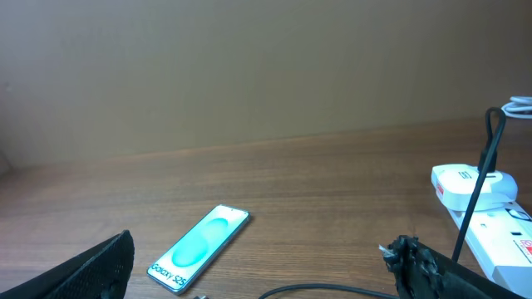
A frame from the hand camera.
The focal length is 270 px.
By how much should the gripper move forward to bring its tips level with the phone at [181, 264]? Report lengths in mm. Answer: 172
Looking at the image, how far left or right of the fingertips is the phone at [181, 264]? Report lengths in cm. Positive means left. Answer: 10.3
